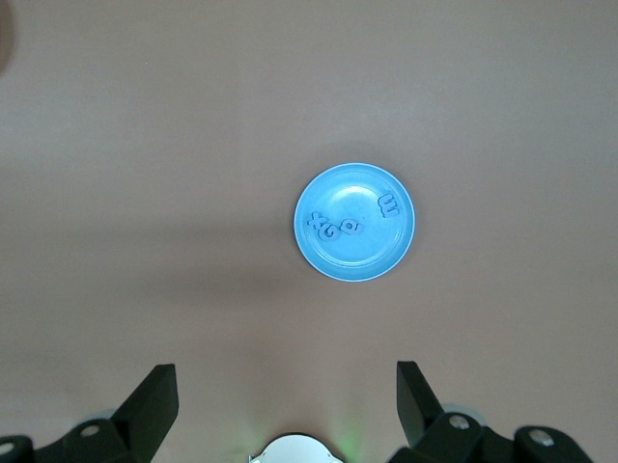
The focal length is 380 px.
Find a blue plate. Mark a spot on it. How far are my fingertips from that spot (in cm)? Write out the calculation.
Where the fingertips would meet: at (286, 368), depth ≈ 16.4 cm
Blue plate: at (354, 209), depth ≈ 62.7 cm
Ahead = object depth - fingertip depth = 62.7 - 16.4 = 46.3 cm
Right of the fingertips ≈ 8.4 cm
Down from the fingertips ≈ -9.9 cm
Distance = sqrt(ahead^2 + right^2 + down^2) = sqrt(46.3^2 + 8.4^2 + (-9.9)^2) = 48.1 cm
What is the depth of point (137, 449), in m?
0.118
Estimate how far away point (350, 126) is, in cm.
60.7
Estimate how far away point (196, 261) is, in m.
0.656
